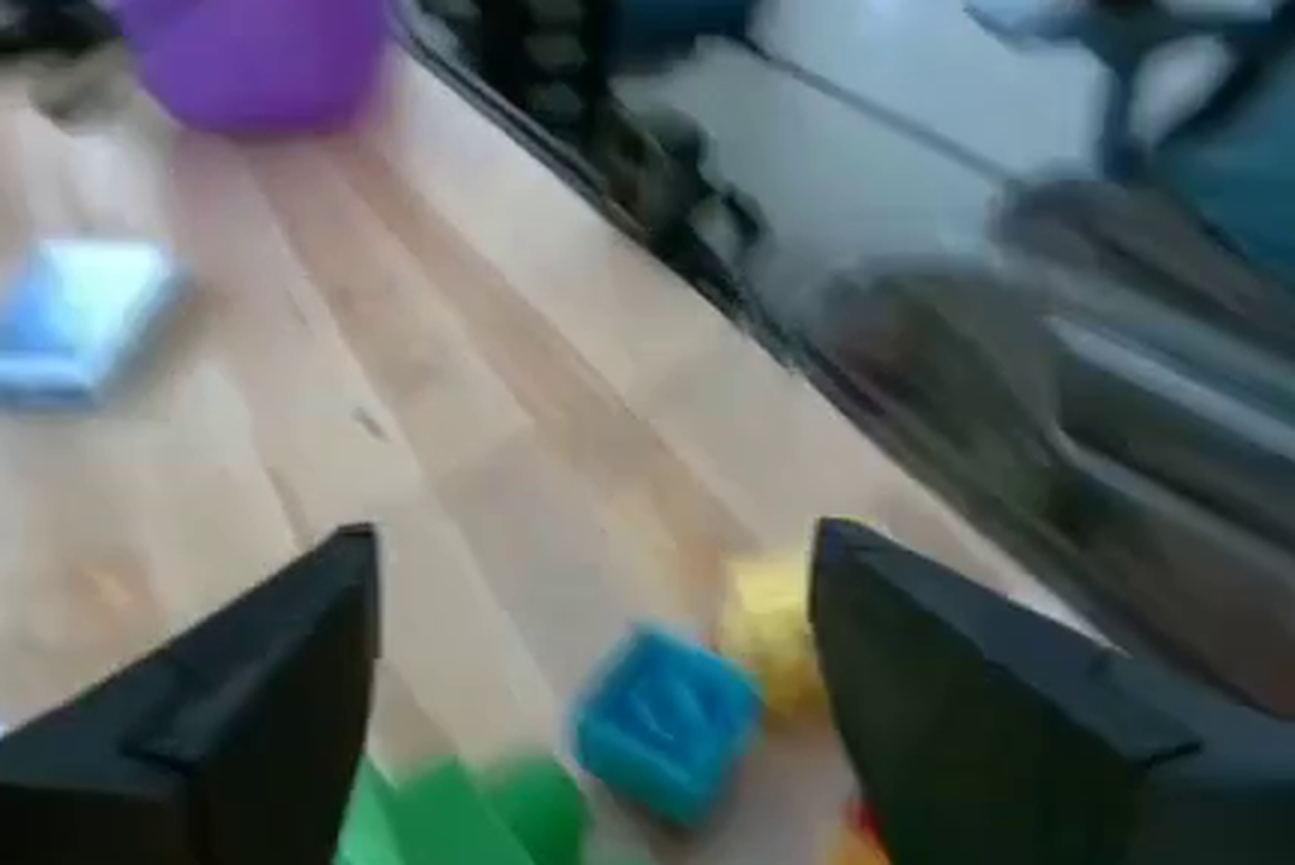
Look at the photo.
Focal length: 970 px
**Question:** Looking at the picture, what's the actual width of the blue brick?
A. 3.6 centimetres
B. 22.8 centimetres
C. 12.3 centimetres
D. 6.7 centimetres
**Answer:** A.

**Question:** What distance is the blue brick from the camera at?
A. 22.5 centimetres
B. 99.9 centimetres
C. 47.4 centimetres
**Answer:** A.

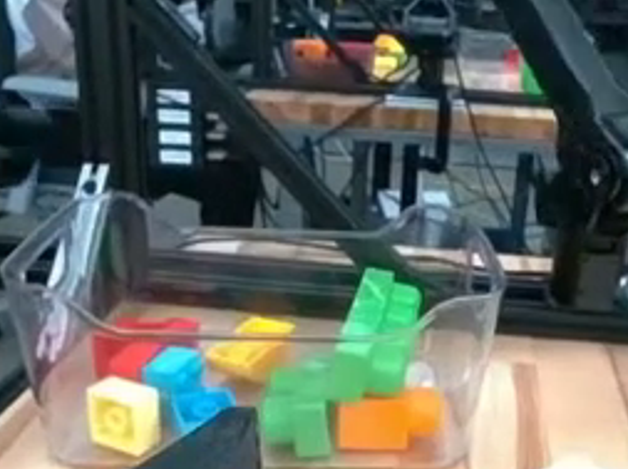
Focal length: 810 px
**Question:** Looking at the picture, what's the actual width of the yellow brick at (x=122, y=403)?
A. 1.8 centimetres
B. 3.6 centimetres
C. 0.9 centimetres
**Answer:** B.

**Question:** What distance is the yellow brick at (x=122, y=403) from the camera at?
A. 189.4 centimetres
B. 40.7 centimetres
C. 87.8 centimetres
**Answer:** B.

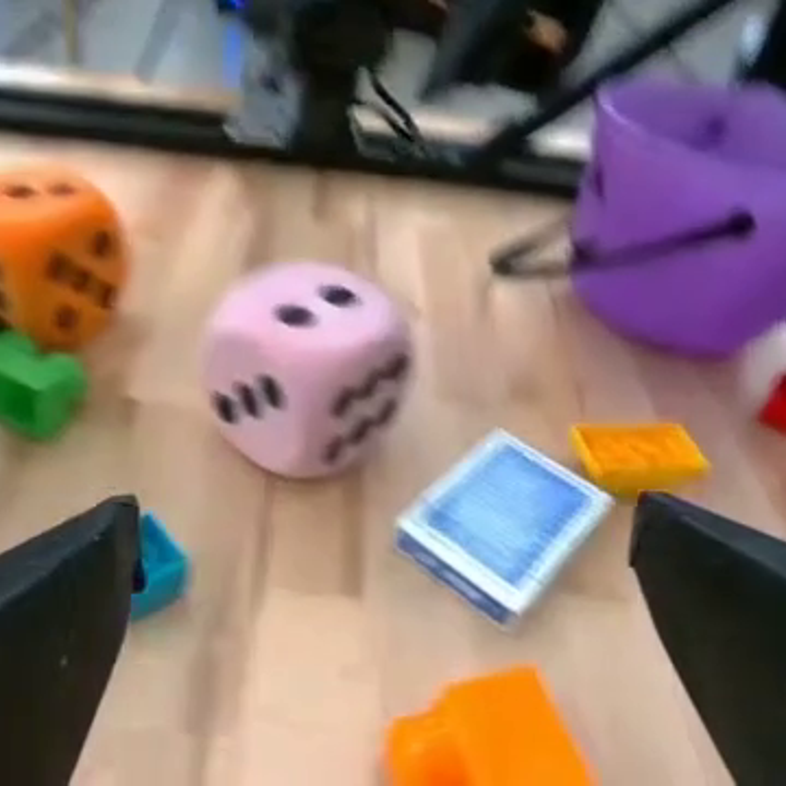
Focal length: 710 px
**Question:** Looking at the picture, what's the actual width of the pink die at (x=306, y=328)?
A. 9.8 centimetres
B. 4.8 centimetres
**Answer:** A.

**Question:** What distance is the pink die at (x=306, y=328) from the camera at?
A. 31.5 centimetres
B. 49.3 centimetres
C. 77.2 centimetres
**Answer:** A.

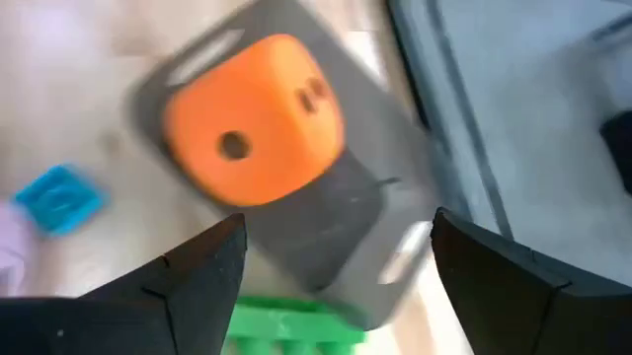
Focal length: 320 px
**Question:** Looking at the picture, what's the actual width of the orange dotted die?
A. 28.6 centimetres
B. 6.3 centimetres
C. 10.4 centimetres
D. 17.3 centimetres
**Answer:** C.

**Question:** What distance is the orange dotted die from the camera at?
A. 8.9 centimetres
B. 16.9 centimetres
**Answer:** B.

